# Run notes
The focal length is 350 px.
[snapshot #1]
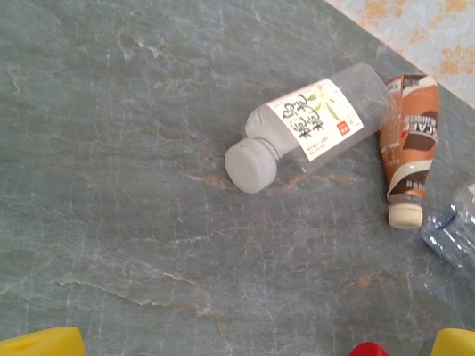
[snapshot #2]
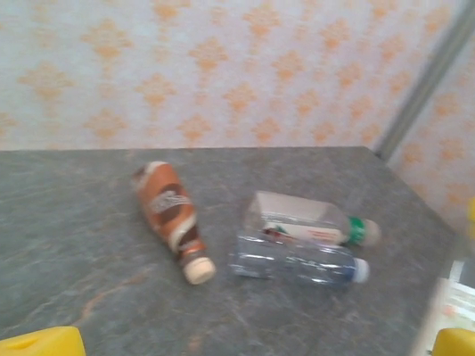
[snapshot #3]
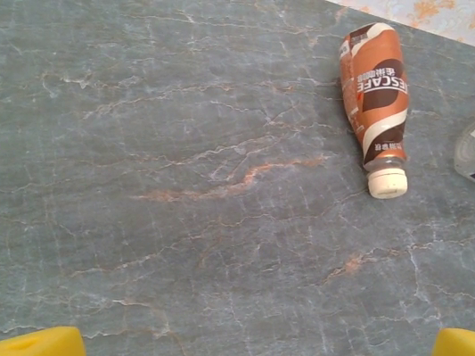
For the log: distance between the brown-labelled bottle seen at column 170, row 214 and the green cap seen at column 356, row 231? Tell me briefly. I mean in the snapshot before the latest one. approx 26.8 cm
